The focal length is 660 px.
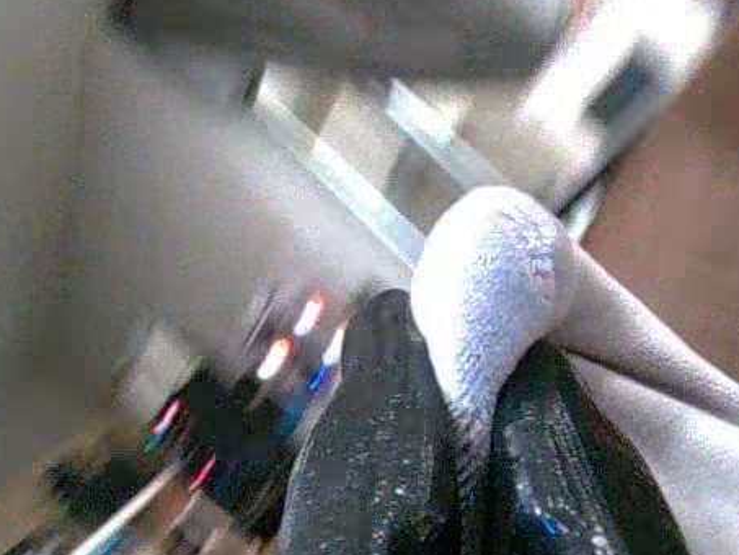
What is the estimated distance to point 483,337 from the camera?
70 mm

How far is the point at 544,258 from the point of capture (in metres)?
0.072

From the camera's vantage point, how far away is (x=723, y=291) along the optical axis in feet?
1.710

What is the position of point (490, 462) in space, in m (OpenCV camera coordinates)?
(0.012, 0.019, 0.067)

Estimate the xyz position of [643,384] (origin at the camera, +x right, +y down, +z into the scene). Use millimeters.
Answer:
(40, 16, 95)

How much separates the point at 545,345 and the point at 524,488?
19mm

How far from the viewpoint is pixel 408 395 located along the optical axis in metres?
0.066

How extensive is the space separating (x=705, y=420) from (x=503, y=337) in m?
0.043

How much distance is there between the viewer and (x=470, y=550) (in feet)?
0.224

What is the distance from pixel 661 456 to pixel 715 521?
0.034 feet

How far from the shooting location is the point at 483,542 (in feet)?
0.221

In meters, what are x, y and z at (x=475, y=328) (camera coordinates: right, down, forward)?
(0.011, 0.006, 0.070)

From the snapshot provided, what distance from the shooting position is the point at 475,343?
0.227 feet

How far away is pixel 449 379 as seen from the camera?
0.069 metres

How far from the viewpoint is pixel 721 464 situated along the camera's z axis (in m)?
0.088
